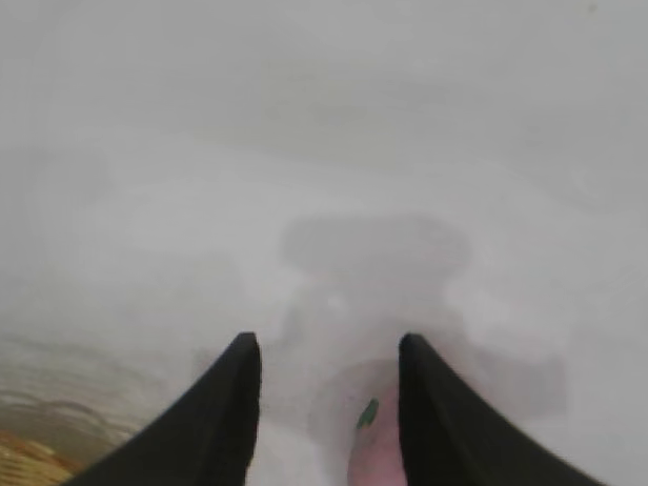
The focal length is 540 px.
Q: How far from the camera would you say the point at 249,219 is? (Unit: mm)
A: 286 mm
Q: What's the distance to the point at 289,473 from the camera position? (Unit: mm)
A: 270 mm
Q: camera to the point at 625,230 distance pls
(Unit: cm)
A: 26.4 cm
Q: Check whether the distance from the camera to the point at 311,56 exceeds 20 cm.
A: yes
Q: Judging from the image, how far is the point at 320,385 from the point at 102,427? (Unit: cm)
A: 11.4 cm
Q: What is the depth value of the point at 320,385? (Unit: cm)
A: 27.3 cm
